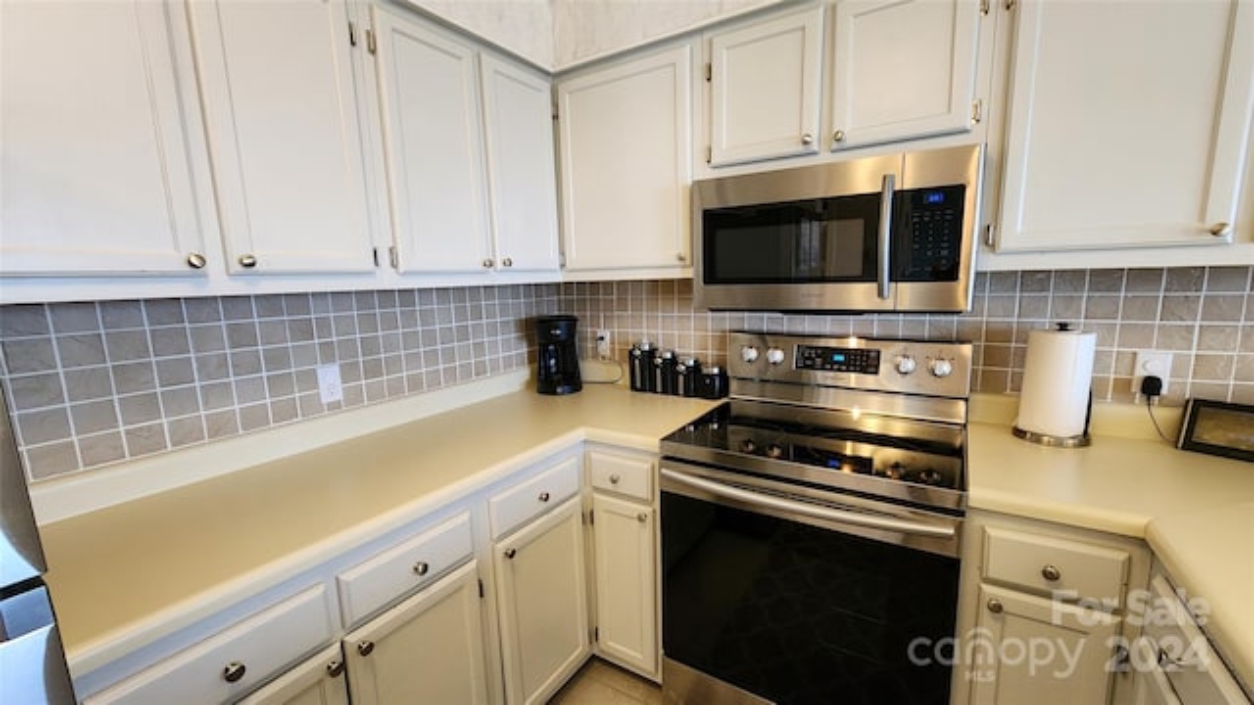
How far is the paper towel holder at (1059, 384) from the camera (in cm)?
135.9
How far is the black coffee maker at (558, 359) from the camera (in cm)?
209.6
